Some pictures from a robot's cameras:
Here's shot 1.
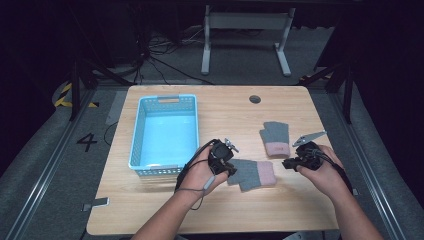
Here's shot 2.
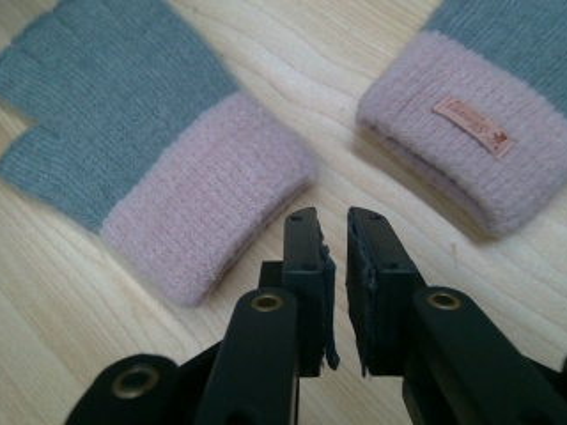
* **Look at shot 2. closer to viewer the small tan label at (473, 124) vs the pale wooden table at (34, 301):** the small tan label
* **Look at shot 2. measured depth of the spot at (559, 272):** 6 inches
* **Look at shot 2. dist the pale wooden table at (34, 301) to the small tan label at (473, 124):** 7 inches
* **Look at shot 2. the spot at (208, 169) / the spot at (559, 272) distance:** 6 inches
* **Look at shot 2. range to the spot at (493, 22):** 6 inches
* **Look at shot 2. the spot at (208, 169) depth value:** 6 inches
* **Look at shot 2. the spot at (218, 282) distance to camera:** 6 inches
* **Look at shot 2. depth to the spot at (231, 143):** 6 inches
